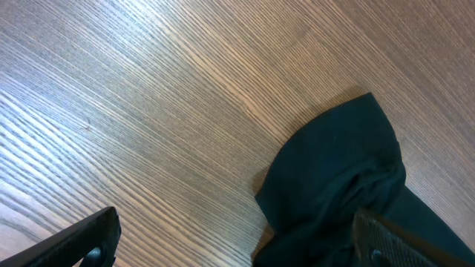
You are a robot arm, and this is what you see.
(1) Relative to where the hand is now, is the dark garment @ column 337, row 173 left or right?
A. left
B. right
Solution: B
(2) Along the approach axis only, how far from the fingertips to the dark garment?
A. 14.0 cm
B. 20.1 cm
Solution: A
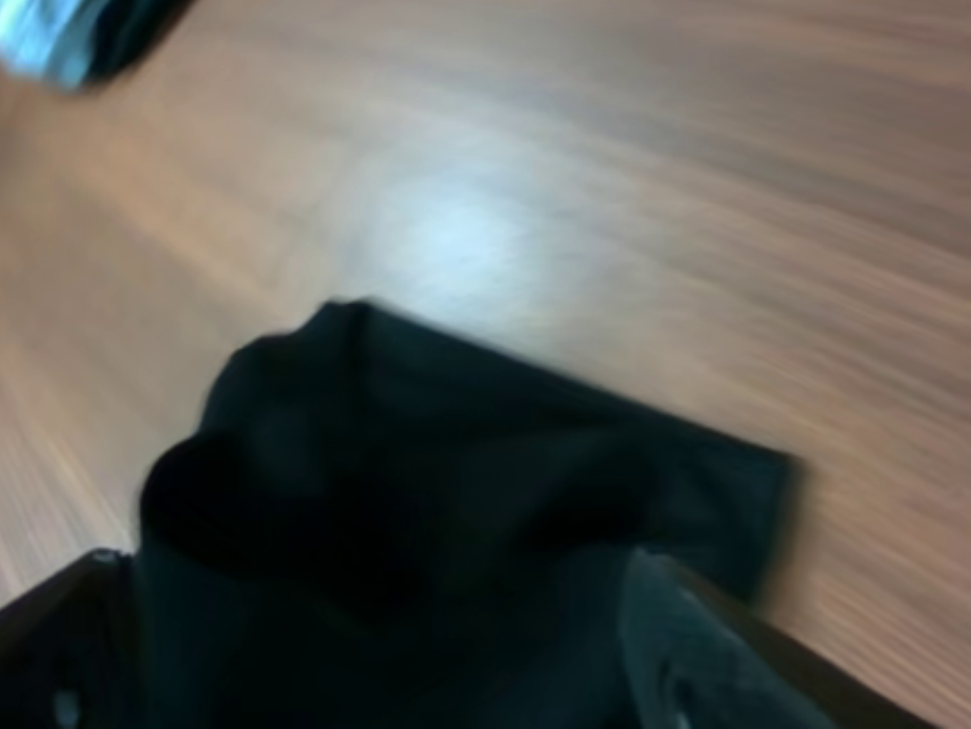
(3) Relative to where the hand is now, is the black fabric @ column 415, row 492 left or right?
A. right
B. left
Solution: A
(4) Along the approach axis only, how far from the fingertips to the black fabric @ column 415, row 492?
A. 8.7 cm
B. 27.9 cm
C. 15.5 cm
D. 4.8 cm
Solution: C
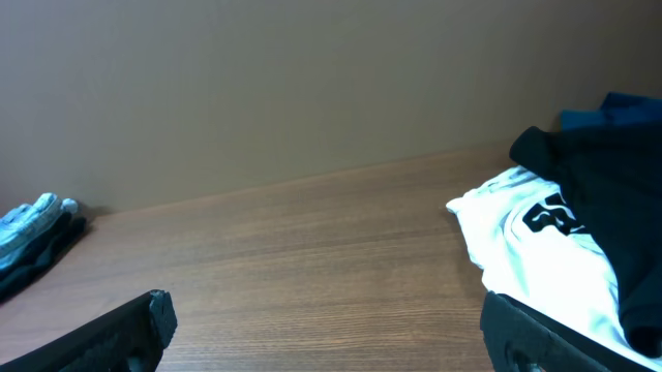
(5) Relative to where the hand is now, is the white tee left or right?
A. left
B. right
Solution: B
(6) Along the approach axis only, how far from the fingertips to the white tee?
A. 10.0 cm
B. 5.3 cm
C. 18.9 cm
Solution: C
